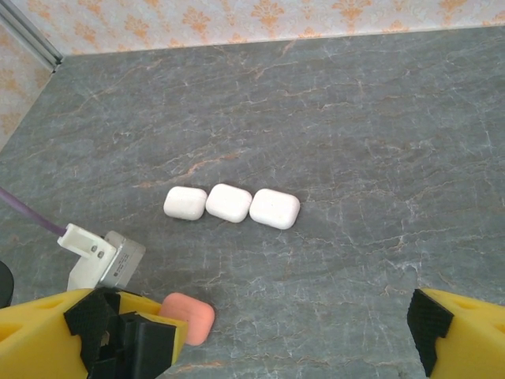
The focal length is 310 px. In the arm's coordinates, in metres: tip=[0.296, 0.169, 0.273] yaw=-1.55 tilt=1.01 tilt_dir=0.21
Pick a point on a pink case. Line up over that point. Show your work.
Pink case: at (190, 317)
Spot straight below the gripper: (327, 346)
Gap right in the image ≈ -0.138 m
Gap up in the image ≈ 0.028 m
Image right, in the arm's axes = (cos(yaw), sin(yaw)) = (cos(-1.55), sin(-1.55)) = (0.021, -1.000)
Image up, in the arm's axes = (-sin(yaw), cos(yaw)) = (1.000, 0.021)
Move = gap right · image right + gap up · image up = -0.138 · (0.021, -1.000) + 0.028 · (1.000, 0.021) = (0.025, 0.139) m
New position = tip + move = (0.296, 0.169) + (0.025, 0.139) = (0.321, 0.308) m
Distance to move = √(0.025² + 0.139²) = 0.141 m
Already lined up (within 0.02 m)? 0.141 ≥ 0.02, so no
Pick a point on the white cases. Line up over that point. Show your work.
White cases: at (230, 203)
Spot straight below the gripper: (327, 346)
Gap right in the image ≈ -0.102 m
Gap up in the image ≈ 0.163 m
Image right, in the arm's axes = (cos(yaw), sin(yaw)) = (cos(-1.55), sin(-1.55)) = (0.021, -1.000)
Image up, in the arm's axes = (-sin(yaw), cos(yaw)) = (1.000, 0.021)
Move = gap right · image right + gap up · image up = -0.102 · (0.021, -1.000) + 0.163 · (1.000, 0.021) = (0.161, 0.105) m
New position = tip + move = (0.296, 0.169) + (0.161, 0.105) = (0.457, 0.274) m
Distance to move = √(0.161² + 0.105²) = 0.192 m
Already lined up (within 0.02 m)? 0.192 ≥ 0.02, so no
